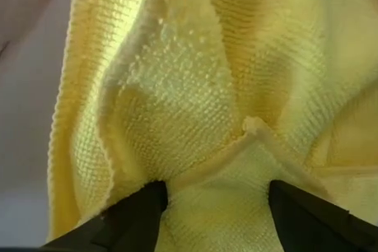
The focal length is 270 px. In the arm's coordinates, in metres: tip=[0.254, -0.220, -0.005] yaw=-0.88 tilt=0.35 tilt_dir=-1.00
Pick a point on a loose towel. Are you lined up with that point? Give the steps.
Loose towel: pixel (198, 102)
Where the gripper would land: (216, 191)
Gap right in the picture ~ -0.010 m
Gap up in the picture ~ 0.040 m
Picture right, in the arm's axes = (cos(yaw), sin(yaw)) = (cos(-0.88), sin(-0.88)) = (0.637, -0.771)
Picture up, in the arm's axes = (-sin(yaw), cos(yaw)) = (0.771, 0.637)
Move = gap right * picture right + gap up * picture up = -0.010 * (0.637, -0.771) + 0.040 * (0.771, 0.637) = (0.024, 0.033) m
Target = tip + move = (0.254, -0.220) + (0.024, 0.033) = (0.278, -0.187) m
Length of the move = sqrt(0.024**2 + 0.033**2) = 0.041 m
Lined up (within 0.02 m)? 0.041 >= 0.02, so no
